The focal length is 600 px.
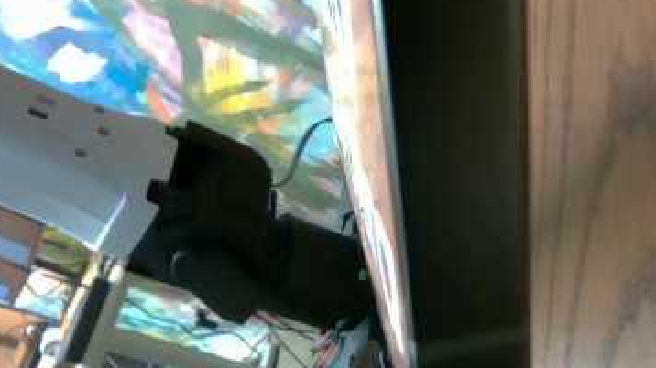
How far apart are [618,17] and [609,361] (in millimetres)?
182

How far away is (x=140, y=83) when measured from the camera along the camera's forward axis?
1272 millimetres

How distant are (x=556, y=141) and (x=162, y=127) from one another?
0.212 meters

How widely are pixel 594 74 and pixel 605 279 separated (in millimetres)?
116

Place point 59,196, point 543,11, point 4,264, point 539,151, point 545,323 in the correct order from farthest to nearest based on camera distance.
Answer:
point 4,264 > point 543,11 > point 539,151 > point 59,196 > point 545,323

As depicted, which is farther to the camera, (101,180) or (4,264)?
(4,264)

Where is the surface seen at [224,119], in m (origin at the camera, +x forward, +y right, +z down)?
(1.346, -0.224, -0.143)

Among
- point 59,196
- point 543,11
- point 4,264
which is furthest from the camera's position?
point 4,264

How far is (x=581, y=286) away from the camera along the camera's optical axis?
0.856 ft

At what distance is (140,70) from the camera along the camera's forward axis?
1.233 meters

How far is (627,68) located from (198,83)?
3.446 ft

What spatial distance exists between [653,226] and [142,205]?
0.779 feet

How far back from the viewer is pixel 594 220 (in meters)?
0.268

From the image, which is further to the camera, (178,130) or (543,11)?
(543,11)

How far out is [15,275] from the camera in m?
2.173

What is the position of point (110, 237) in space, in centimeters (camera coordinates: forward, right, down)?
(30.2, -10.4, 2.6)

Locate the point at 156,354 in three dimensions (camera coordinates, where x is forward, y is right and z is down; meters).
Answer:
(1.546, -0.421, 0.424)

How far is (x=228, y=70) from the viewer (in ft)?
3.885

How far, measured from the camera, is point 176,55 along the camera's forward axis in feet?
3.842

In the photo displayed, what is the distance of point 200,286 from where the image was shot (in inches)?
13.03

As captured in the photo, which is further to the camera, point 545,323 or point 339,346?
point 339,346

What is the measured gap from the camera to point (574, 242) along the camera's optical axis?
27.5cm

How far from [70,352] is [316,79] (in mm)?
828
